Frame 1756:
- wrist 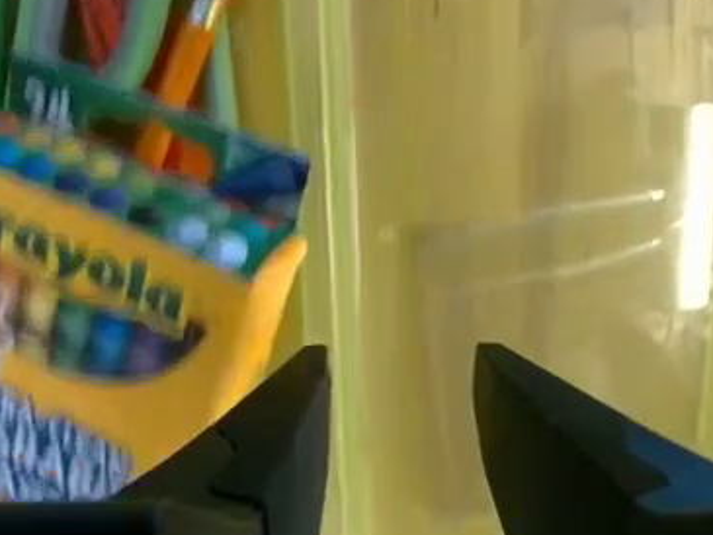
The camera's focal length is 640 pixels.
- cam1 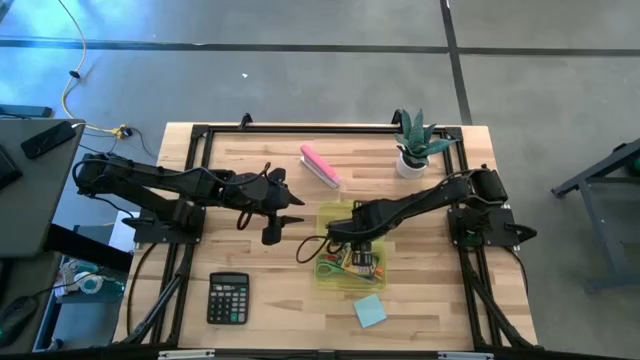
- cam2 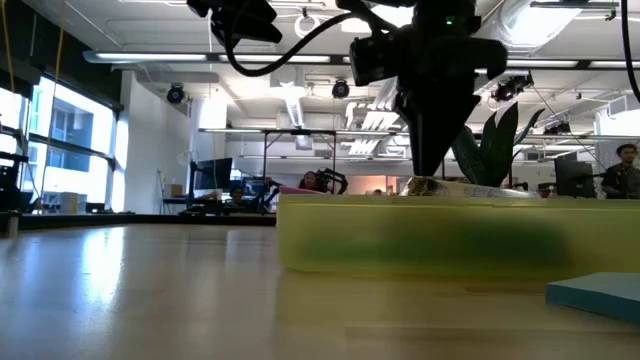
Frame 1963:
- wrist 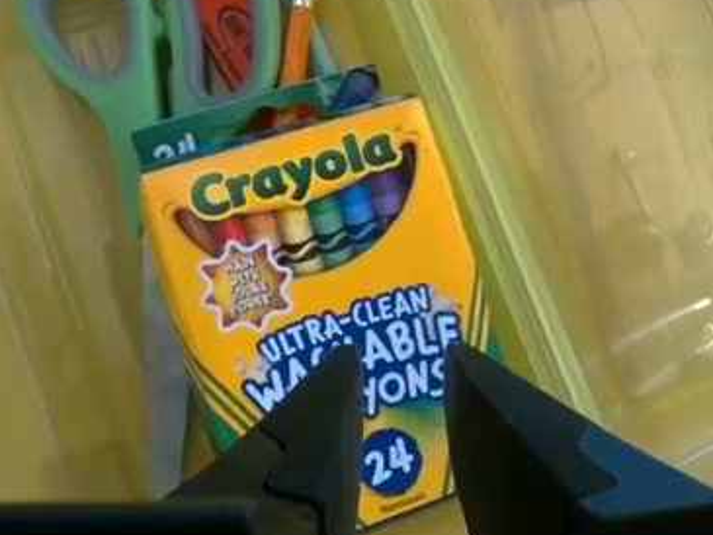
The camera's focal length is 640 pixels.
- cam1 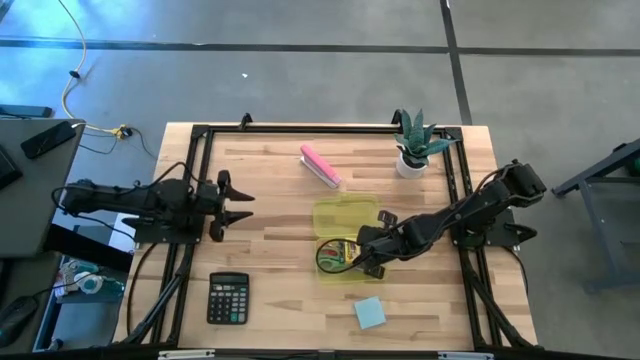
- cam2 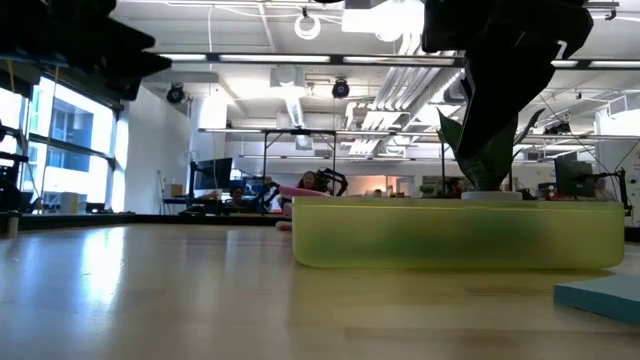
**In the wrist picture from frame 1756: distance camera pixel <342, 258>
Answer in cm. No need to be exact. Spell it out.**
Eighteen centimetres.

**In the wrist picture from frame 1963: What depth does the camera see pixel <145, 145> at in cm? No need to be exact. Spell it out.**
Seventeen centimetres.

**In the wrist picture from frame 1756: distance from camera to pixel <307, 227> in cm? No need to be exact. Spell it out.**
Seventeen centimetres.

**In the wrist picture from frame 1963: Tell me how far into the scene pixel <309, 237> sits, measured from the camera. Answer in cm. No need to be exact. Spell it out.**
Fifteen centimetres.

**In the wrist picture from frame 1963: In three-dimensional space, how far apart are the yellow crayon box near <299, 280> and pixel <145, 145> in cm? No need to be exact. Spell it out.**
Six centimetres.

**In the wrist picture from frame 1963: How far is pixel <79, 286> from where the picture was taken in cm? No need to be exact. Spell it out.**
Nineteen centimetres.

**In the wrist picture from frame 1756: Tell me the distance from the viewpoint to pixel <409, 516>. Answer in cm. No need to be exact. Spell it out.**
Twenty centimetres.

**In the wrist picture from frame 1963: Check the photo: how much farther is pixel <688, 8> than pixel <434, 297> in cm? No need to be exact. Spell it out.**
Six centimetres.

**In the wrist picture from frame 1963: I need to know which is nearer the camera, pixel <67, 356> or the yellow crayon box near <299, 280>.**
The yellow crayon box near <299, 280>.

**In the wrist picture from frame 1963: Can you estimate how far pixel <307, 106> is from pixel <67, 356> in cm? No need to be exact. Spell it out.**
Ten centimetres.

